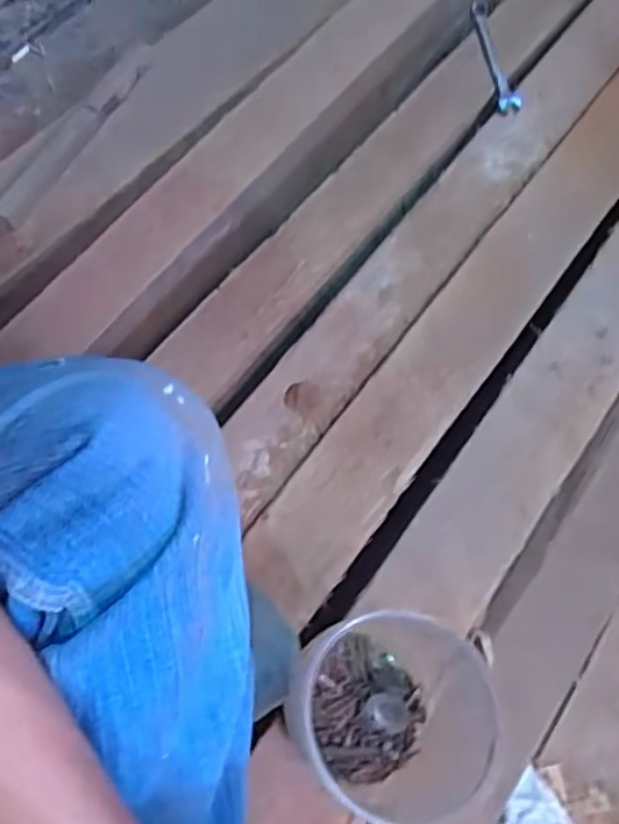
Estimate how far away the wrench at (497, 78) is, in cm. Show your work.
Edge pixels: (479, 2), (510, 113)
Real size parallel to the image plane ~ 11.3 cm
Size in the image = sqrt((510 - 479)**2 + (113 - 2)**2) = 115 px
Focal length ~ 680 px
Depth = focal length * real size / size in the image = 680 * 11.3 / 115 = 66.8 cm
